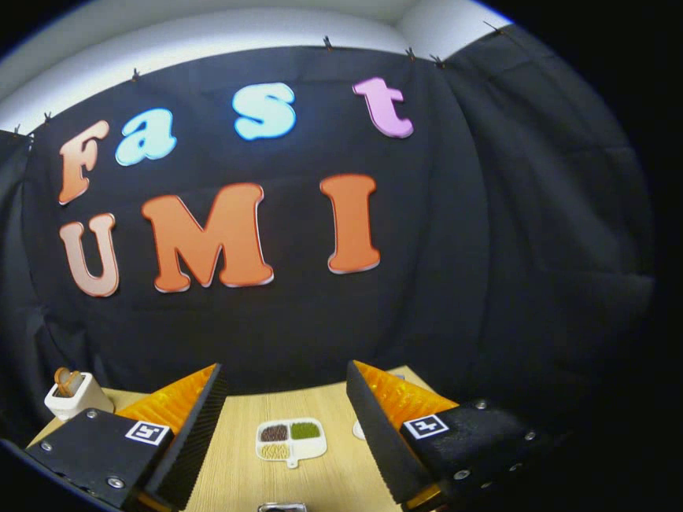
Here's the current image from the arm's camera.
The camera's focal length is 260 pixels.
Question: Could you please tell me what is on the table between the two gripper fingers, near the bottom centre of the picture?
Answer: A white divided dish of beans or grains

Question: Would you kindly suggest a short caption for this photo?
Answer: Gripper over a table before colourful letters

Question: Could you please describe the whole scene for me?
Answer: A wide fisheye view shows a two-jawed gripper with orange and black fingers above a light wooden table. On the table are a divided white dish holding what look like beans or grains, a white container at the left, and a few partly visible items. Behind it hangs a black cloth with large colourful letters on it.

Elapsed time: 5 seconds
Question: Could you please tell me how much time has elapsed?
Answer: 5 seconds

Question: Find the real distance, not the image one, between the spot at pixel 259,171 and the white divided tray @ 290,441. Reply in plain English.
Answer: That's roughly 76.5 cm.

